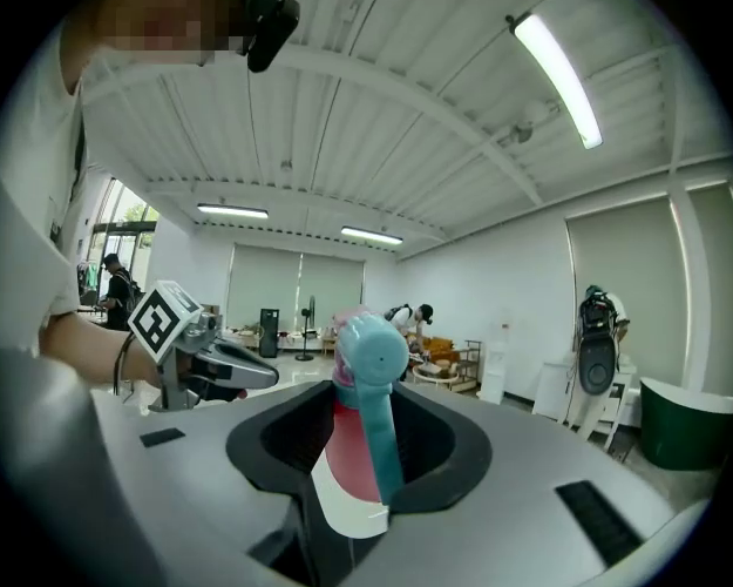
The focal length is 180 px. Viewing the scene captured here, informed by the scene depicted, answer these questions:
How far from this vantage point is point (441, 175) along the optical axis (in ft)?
5.997

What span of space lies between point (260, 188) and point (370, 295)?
134.08 inches

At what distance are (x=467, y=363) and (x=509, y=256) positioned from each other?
5.960 ft

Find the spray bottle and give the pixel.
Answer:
[345,444]

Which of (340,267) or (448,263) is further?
(340,267)

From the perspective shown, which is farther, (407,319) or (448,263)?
(448,263)

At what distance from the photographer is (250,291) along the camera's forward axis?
3.684 meters

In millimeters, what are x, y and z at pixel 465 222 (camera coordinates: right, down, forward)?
(1792, -1292, 2851)

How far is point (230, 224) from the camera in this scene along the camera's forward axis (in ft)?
10.719

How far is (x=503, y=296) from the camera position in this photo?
2.360 m

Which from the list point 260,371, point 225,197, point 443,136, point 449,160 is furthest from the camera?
point 225,197

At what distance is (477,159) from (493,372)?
2.619m

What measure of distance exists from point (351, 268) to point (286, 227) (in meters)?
1.866

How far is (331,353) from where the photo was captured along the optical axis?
410.5cm

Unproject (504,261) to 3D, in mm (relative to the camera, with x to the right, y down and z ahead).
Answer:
(2189, -509, 2361)

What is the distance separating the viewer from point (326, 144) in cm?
149.6

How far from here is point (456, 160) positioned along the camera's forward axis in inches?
60.70

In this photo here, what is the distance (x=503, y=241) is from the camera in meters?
2.382
